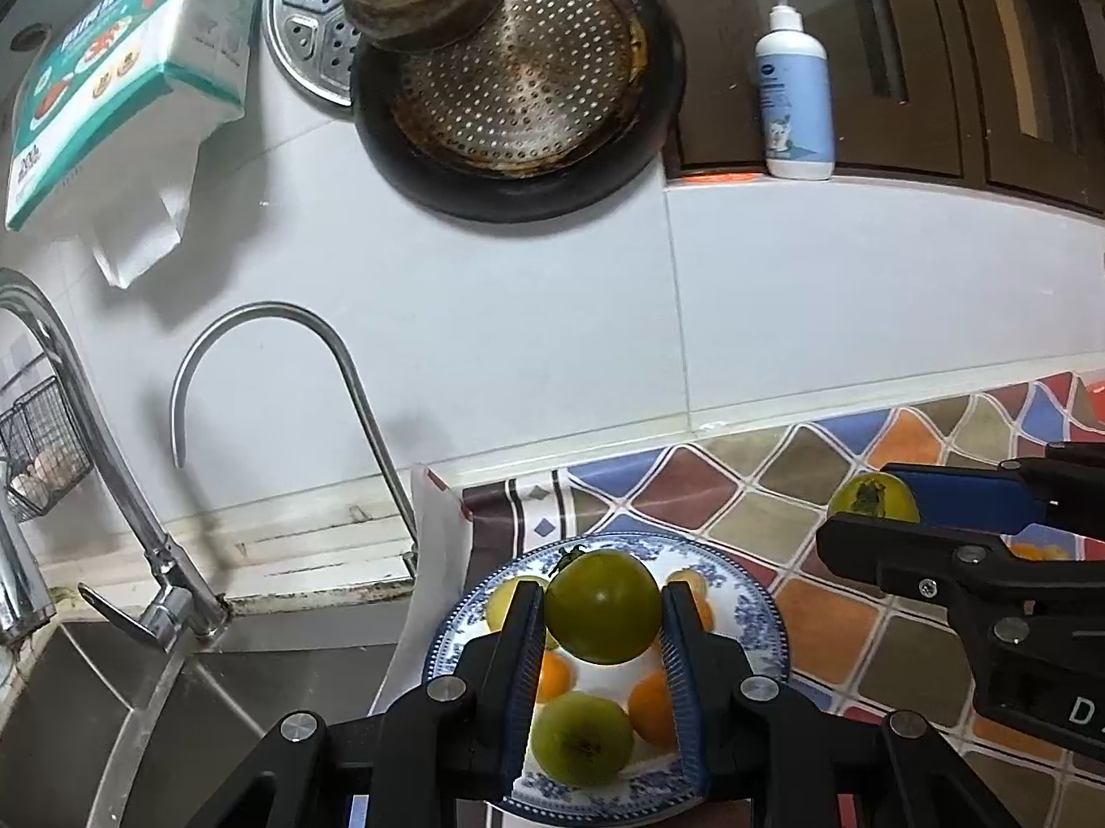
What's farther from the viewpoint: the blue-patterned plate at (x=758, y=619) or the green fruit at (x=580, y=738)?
the blue-patterned plate

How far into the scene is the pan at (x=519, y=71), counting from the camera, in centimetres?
22.7 centimetres

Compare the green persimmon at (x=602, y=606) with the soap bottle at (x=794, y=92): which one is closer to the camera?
the green persimmon

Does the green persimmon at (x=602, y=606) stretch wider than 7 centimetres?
nope

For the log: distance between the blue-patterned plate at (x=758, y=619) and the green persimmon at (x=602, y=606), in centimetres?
20.1 centimetres

